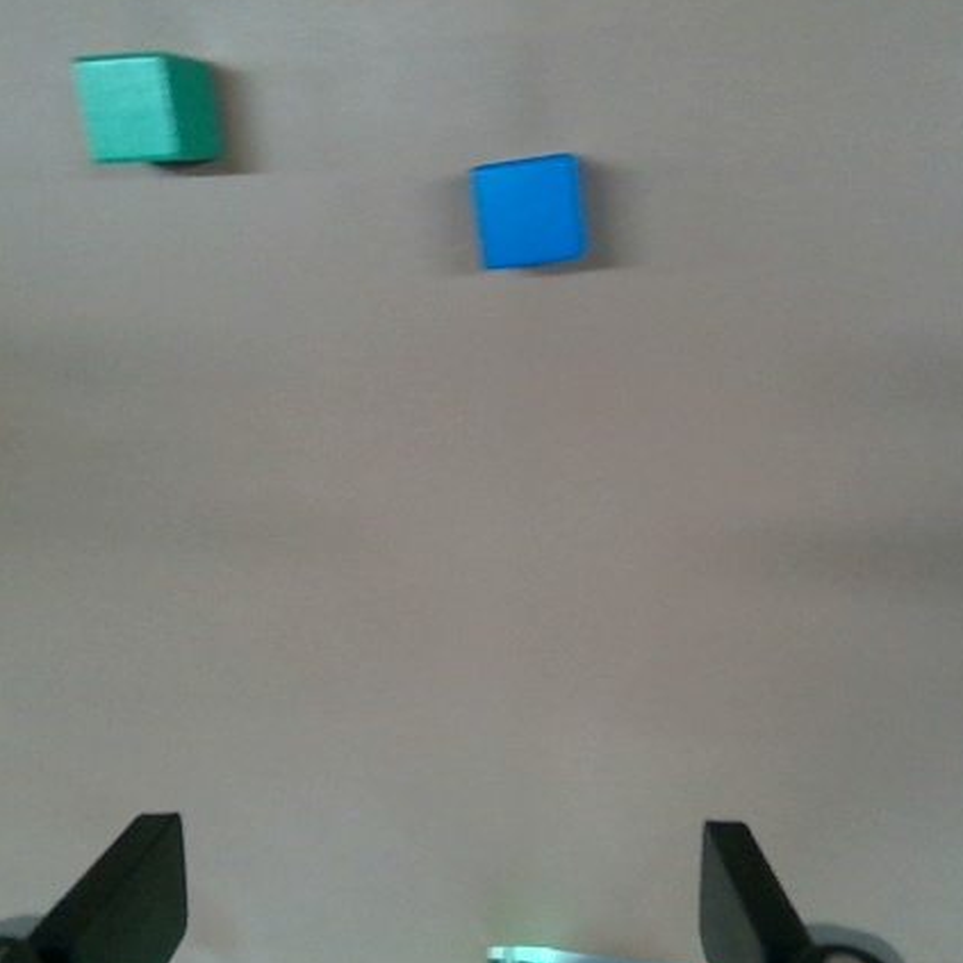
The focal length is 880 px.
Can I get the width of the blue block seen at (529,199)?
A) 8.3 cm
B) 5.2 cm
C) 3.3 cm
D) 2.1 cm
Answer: B
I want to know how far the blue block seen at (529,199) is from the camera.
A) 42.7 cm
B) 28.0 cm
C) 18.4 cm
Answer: A
